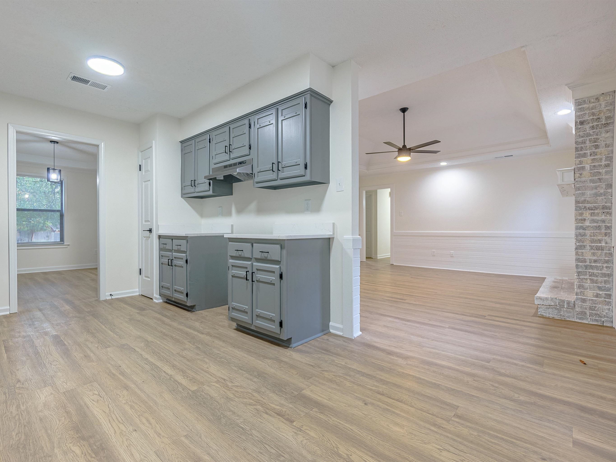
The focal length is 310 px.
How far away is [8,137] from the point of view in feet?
11.1

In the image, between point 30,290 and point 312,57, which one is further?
point 30,290

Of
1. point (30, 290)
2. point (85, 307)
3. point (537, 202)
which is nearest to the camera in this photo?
point (85, 307)

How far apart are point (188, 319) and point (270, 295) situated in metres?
1.24

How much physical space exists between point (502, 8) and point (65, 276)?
25.6 feet

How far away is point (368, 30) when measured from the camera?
2.41 metres

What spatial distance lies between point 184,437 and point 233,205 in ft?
9.61

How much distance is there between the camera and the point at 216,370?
2049mm

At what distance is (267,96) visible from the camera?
308 centimetres

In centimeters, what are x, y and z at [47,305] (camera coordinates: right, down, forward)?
(-322, 93, 370)

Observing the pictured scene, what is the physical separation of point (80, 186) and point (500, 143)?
359 inches

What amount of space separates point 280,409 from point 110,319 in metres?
2.47

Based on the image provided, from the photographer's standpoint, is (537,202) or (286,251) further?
(537,202)

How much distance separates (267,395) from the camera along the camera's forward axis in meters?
1.75

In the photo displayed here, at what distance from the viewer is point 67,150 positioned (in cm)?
596

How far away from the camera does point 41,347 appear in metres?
2.39

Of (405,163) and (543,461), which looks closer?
(543,461)

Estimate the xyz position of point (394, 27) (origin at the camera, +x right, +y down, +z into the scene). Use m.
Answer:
(0.66, -1.55, 2.38)

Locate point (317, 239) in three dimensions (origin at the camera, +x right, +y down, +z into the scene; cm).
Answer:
(8, 8, 274)

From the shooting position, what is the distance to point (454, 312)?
348 centimetres

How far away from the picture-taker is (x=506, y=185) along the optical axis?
21.0ft

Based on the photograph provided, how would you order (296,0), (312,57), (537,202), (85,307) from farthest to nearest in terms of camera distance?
1. (537,202)
2. (85,307)
3. (312,57)
4. (296,0)

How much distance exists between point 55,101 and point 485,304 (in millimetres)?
5776
